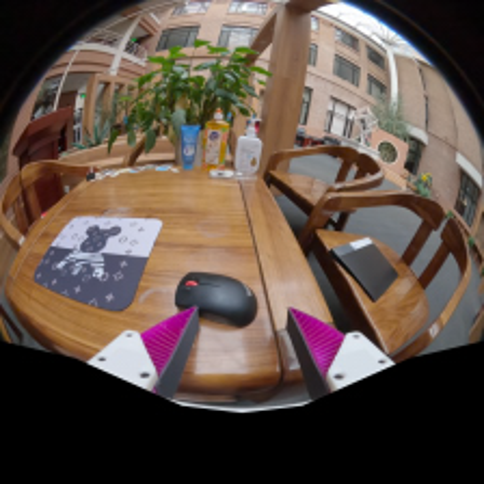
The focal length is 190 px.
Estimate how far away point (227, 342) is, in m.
0.181
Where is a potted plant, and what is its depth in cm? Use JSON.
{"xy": [173, 93], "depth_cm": 75.1}
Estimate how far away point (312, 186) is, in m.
1.173
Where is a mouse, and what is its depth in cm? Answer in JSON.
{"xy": [219, 299], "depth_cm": 19.7}
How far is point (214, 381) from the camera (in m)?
0.145
